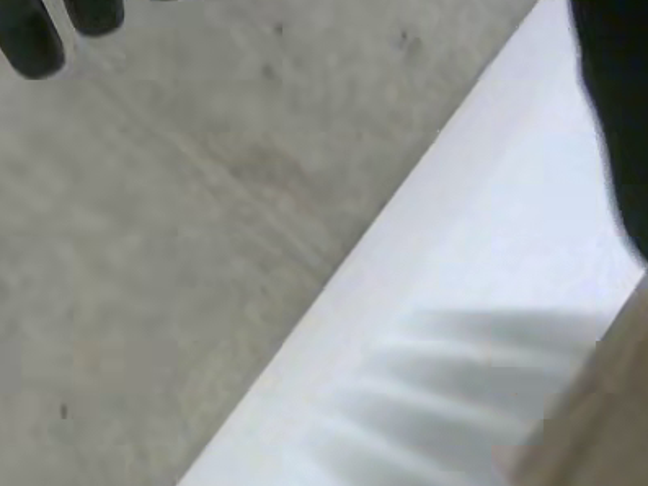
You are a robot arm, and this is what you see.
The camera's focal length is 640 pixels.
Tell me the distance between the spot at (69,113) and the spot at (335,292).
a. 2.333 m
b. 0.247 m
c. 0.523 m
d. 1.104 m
b.
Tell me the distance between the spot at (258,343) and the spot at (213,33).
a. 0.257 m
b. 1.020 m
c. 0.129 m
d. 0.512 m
a.
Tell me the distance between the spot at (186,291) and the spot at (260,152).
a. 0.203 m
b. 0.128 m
b.
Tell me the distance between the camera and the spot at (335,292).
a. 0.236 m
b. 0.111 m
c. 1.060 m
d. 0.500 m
d.
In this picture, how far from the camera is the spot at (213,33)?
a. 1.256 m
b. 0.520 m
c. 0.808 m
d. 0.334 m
b.
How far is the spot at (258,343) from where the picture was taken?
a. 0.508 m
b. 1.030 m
a.
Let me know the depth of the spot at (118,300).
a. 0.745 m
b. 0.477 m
b.
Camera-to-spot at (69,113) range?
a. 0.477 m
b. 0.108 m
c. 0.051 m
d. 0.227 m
a.
